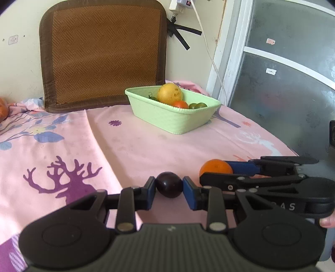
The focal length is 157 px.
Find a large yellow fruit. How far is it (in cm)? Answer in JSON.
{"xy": [169, 93], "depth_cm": 36.4}
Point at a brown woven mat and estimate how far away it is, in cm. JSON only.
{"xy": [102, 52], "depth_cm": 35.4}
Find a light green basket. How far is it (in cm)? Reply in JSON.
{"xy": [167, 117], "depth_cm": 26.3}
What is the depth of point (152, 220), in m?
0.136
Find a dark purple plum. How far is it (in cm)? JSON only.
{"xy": [169, 184], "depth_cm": 14.4}
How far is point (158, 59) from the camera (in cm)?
45.9
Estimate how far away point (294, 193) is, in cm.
9.1
